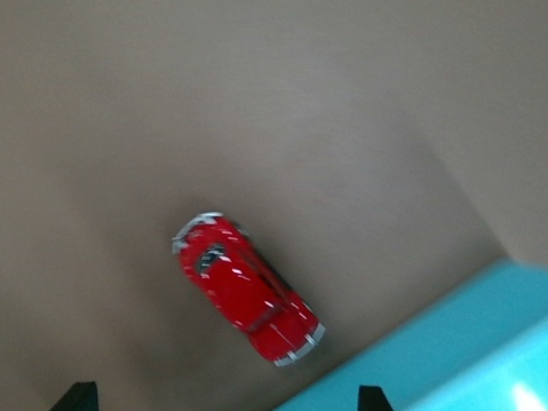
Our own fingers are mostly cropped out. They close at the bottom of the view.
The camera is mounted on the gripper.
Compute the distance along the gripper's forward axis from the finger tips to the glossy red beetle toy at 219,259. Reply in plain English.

Counting only the direction the gripper points, the glossy red beetle toy at 219,259 is ahead of the jaw tips by 11 cm.

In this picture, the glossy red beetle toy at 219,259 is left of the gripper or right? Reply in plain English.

The glossy red beetle toy at 219,259 is positioned to the gripper's left.

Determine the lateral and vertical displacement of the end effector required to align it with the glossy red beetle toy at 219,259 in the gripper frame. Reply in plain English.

To line the gripper up with the glossy red beetle toy at 219,259 in its own frame, it should move 1 cm to the left and 3 cm up.

